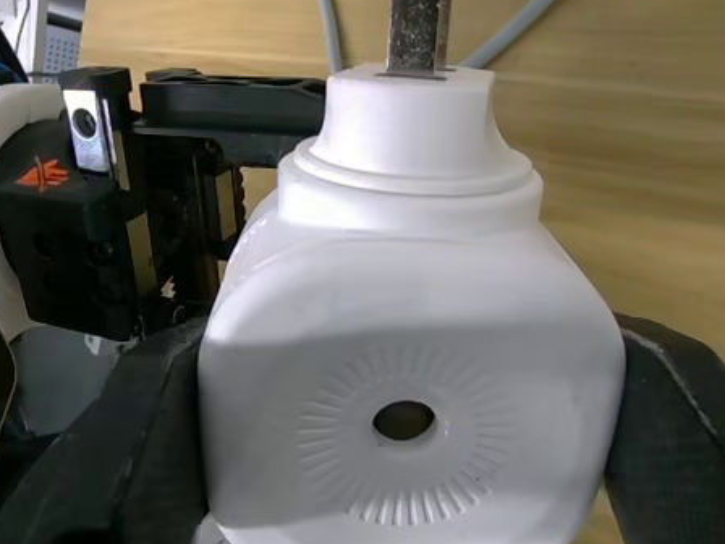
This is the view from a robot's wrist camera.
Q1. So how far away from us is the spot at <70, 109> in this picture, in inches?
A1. ~5 inches

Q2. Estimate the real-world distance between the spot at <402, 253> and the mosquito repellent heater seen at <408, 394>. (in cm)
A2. ~2 centimetres

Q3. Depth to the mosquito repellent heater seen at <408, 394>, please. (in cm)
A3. ~8 centimetres

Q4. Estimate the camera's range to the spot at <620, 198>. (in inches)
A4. ~9 inches

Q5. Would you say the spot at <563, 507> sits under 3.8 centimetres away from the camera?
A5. No

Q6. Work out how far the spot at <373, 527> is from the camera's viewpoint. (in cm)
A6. ~9 centimetres

